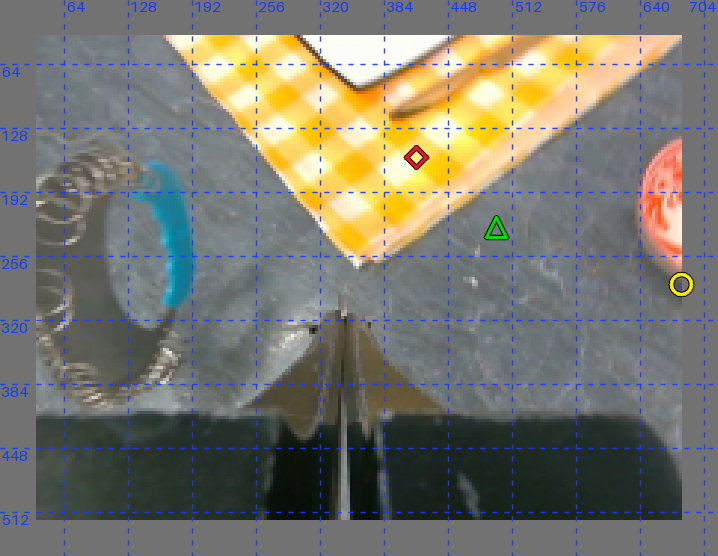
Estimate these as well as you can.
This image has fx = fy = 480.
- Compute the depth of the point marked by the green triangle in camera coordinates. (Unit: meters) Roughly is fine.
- ~0.38 m.
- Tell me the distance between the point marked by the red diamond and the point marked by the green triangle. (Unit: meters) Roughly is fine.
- ~0.09 m.
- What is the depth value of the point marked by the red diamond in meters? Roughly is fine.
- ~0.40 m.
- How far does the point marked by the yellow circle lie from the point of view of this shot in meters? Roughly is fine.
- ~0.35 m.
